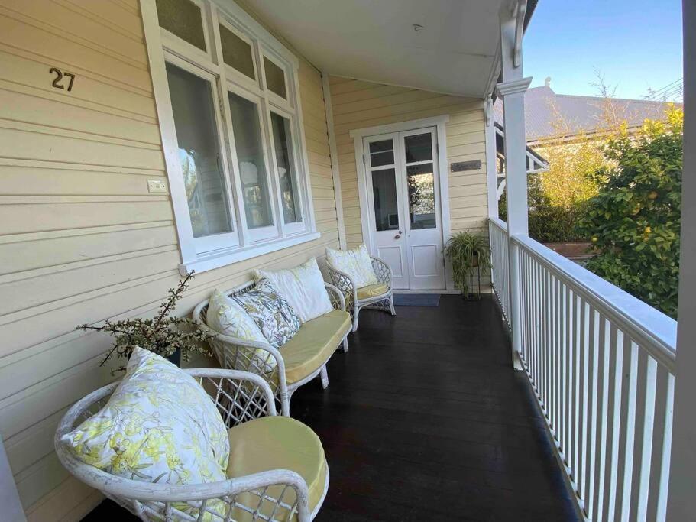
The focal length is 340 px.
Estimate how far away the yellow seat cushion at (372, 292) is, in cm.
380.3
